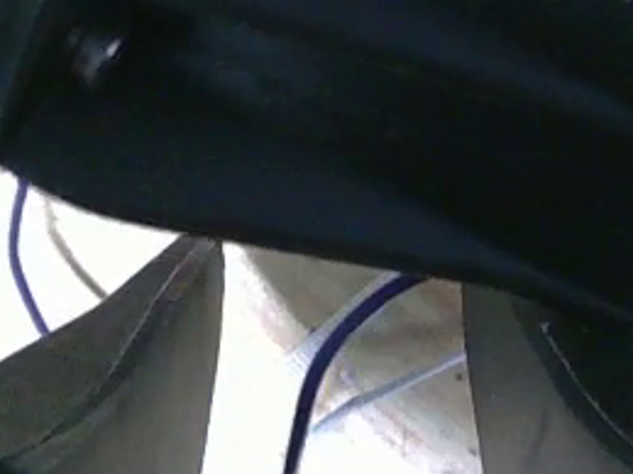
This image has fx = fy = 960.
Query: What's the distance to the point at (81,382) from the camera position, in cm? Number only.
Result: 8.9
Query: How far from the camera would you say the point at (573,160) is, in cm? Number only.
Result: 8.2
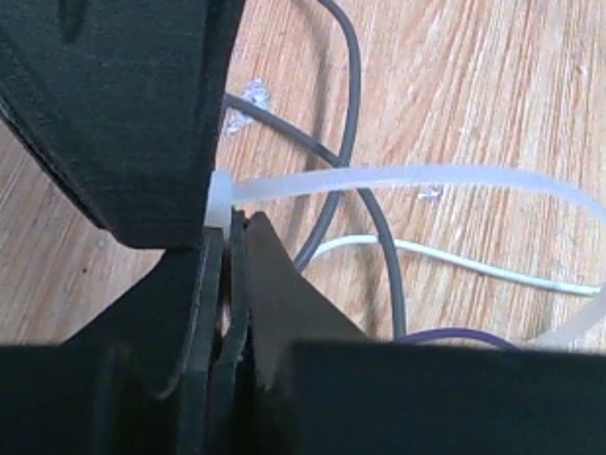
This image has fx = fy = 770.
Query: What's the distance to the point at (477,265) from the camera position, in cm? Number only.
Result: 18.1
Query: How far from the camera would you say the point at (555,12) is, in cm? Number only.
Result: 20.8
